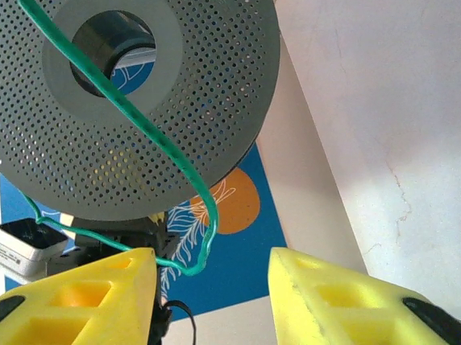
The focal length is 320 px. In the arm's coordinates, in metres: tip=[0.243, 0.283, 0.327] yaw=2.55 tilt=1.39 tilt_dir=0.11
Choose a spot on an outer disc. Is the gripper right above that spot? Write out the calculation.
Outer disc: at (195, 64)
Going straight down, the gripper lands: right of the picture
Error right in the picture ≈ -0.110 m
Error up in the picture ≈ -0.046 m
Picture right, in the arm's axes = (cos(yaw), sin(yaw)) = (cos(2.55), sin(2.55)) = (-0.830, 0.558)
Picture up, in the arm's axes = (-sin(yaw), cos(yaw)) = (-0.558, -0.830)
Move = error right × picture right + error up × picture up = -0.110 × (-0.830, 0.558) + (-0.046) × (-0.558, -0.830) = (0.117, -0.023) m
Goal = tip + move = (0.243, 0.283) + (0.117, -0.023) = (0.360, 0.260) m
Length of the move = √(0.117² + (-0.023)²) = 0.119 m
Lined up (within 0.02 m)? 0.119 ≥ 0.02, so no
